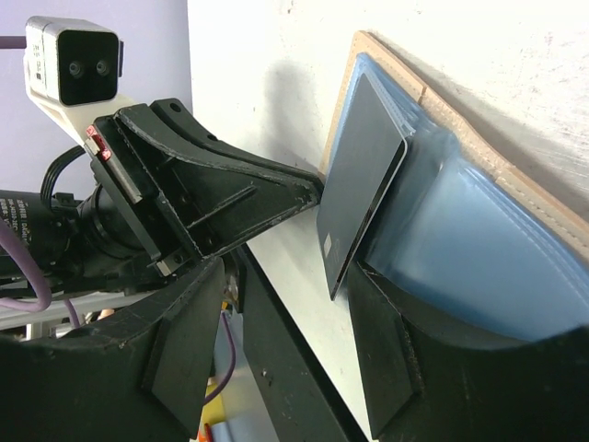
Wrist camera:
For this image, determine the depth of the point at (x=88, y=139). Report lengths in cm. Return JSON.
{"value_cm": 20.2}
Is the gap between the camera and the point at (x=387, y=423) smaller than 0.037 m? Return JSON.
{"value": false}
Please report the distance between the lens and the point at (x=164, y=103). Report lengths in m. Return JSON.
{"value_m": 0.227}
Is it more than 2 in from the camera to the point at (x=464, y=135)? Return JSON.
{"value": true}
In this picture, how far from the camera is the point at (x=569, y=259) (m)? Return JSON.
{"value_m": 0.084}
